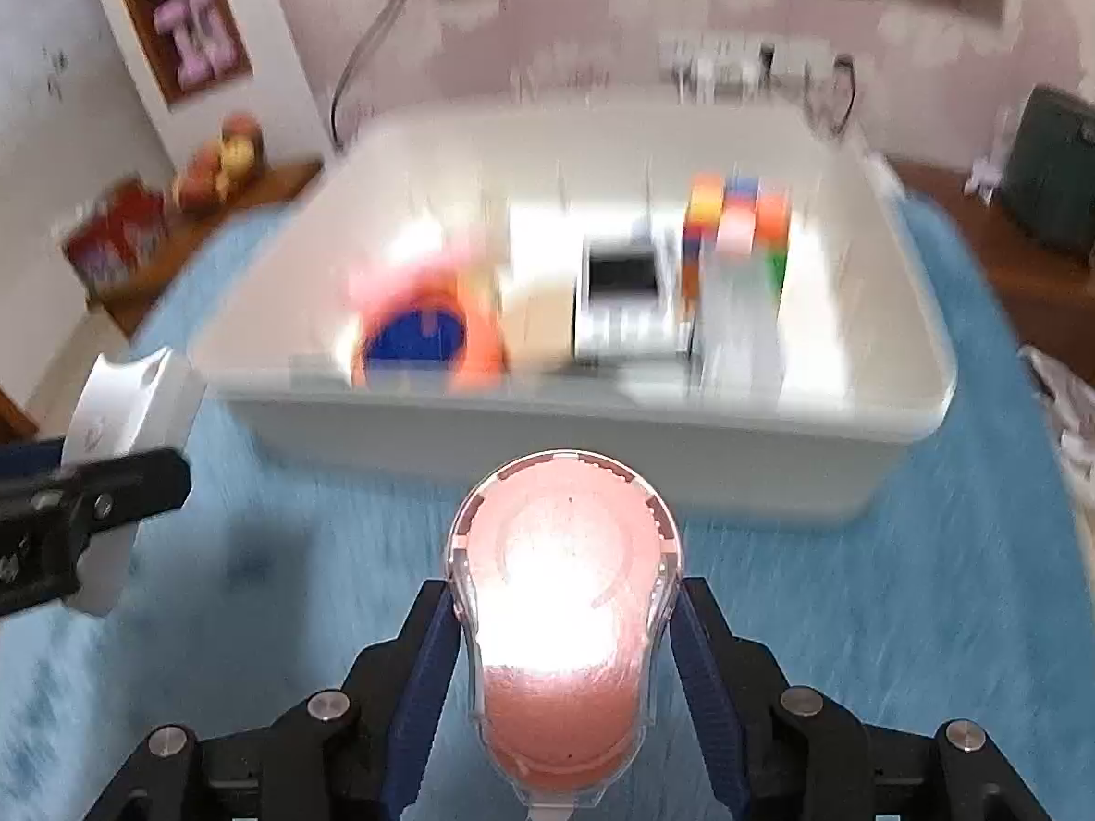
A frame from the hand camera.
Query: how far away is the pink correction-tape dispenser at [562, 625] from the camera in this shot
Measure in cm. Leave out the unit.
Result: 10.0
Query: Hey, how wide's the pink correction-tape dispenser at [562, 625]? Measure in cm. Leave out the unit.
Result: 3.6
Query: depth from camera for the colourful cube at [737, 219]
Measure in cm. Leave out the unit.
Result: 26.3
